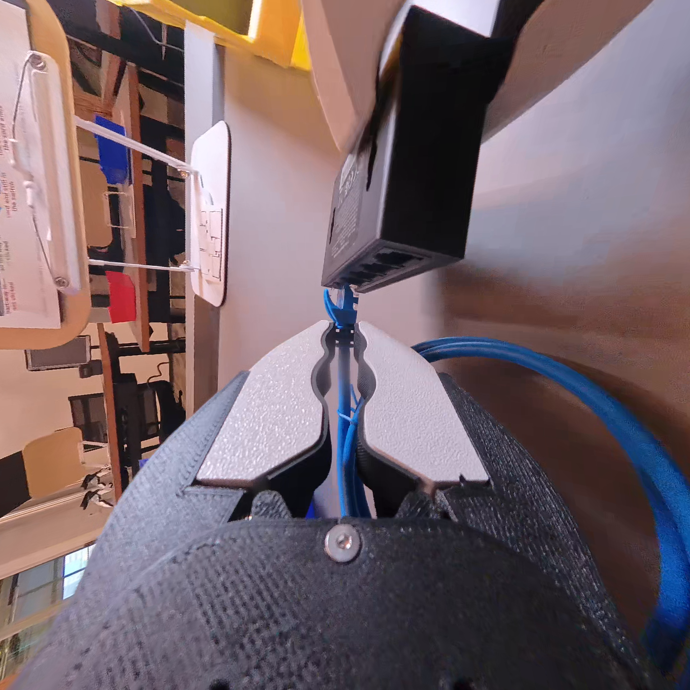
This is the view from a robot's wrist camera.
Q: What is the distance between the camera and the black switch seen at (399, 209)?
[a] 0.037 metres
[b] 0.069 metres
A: b
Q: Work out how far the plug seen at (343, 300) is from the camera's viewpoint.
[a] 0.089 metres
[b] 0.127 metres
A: b
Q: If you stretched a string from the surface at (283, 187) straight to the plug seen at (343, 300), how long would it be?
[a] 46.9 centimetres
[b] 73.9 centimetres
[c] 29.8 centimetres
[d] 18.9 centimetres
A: d
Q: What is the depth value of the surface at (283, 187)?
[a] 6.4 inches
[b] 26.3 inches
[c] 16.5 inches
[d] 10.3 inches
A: d
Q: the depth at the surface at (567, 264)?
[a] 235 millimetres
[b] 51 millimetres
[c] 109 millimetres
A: c
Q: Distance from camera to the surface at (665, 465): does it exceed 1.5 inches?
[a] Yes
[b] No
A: a
